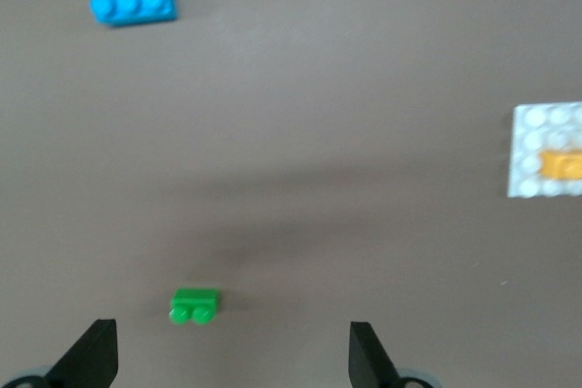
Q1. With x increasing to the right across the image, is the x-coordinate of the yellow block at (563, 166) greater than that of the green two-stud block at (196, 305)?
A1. Yes

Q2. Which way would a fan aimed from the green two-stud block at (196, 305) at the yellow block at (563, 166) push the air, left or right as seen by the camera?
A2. Right

